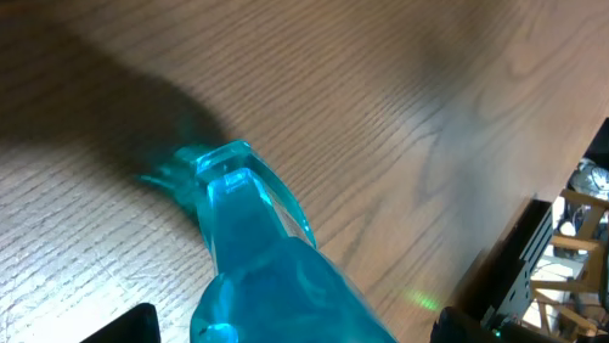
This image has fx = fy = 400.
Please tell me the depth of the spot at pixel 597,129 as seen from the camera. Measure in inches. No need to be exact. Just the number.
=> 27
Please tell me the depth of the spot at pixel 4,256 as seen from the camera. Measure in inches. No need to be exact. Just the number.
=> 5
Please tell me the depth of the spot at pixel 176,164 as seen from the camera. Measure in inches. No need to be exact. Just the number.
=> 7
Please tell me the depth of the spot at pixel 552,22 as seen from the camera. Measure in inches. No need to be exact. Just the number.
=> 18
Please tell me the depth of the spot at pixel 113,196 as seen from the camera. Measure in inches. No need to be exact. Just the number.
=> 6
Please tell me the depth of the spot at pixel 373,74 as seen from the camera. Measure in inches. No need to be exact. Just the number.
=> 10
